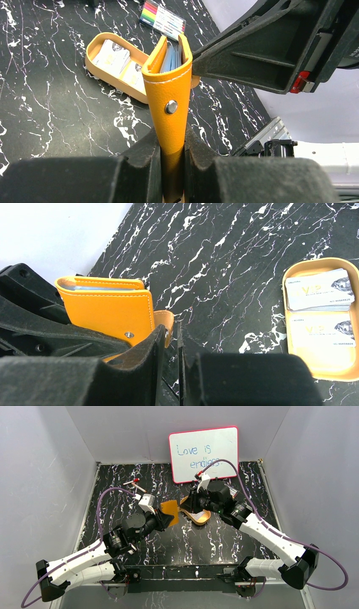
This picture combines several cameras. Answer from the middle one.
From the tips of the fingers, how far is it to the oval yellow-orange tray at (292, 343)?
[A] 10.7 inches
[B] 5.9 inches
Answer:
A
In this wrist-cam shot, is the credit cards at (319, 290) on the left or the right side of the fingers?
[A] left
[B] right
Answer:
B
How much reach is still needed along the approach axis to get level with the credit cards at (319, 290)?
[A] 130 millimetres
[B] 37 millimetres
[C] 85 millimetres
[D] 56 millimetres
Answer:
A
